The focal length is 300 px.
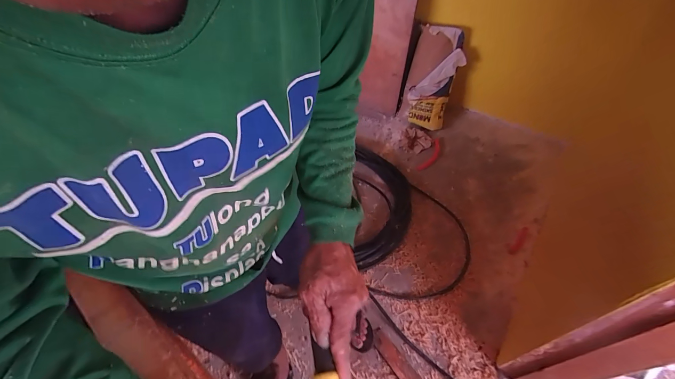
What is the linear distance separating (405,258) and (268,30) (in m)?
1.169

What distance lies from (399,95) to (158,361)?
1.657 m

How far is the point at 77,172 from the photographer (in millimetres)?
168

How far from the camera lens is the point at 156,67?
6.63 inches

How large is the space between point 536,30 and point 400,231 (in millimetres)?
965

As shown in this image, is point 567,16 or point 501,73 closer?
point 567,16

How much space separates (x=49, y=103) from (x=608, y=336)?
0.826m

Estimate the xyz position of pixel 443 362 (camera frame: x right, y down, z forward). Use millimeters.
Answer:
(354, 578, 999)

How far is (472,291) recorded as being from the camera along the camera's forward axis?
3.987ft

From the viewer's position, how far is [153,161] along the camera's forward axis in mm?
207

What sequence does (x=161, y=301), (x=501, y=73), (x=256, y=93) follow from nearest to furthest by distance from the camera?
(x=256, y=93) → (x=161, y=301) → (x=501, y=73)

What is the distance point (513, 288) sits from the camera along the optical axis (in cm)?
114.7

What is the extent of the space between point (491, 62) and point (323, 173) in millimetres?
1420

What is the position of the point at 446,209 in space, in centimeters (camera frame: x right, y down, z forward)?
(50.2, 9.5, 138.7)

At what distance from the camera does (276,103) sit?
0.245 metres

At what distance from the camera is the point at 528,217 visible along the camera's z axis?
1295 mm

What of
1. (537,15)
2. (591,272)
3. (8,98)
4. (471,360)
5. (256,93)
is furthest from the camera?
(537,15)

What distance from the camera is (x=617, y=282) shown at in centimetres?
76.9

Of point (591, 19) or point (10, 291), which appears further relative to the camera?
point (591, 19)

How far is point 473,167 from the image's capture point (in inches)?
58.29

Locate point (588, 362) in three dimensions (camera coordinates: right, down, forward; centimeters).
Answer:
(59.2, 40.8, 70.7)

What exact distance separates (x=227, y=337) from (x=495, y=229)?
3.933 ft

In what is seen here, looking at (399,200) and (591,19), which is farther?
(399,200)
